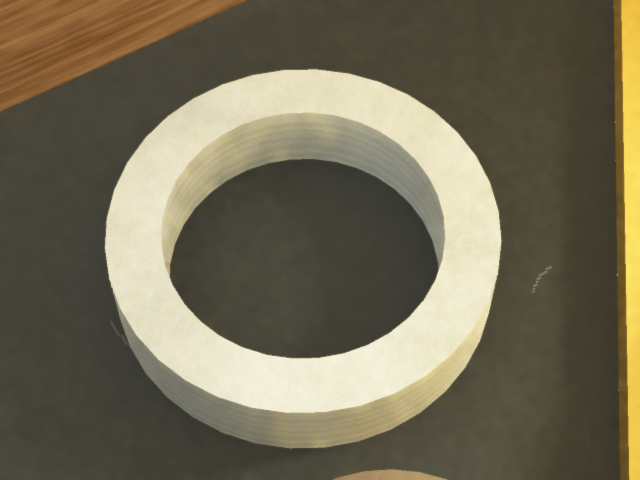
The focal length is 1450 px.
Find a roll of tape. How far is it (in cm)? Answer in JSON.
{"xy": [284, 132], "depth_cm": 41.4}
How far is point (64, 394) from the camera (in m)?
0.390
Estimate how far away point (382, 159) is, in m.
0.414
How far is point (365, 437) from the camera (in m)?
0.383
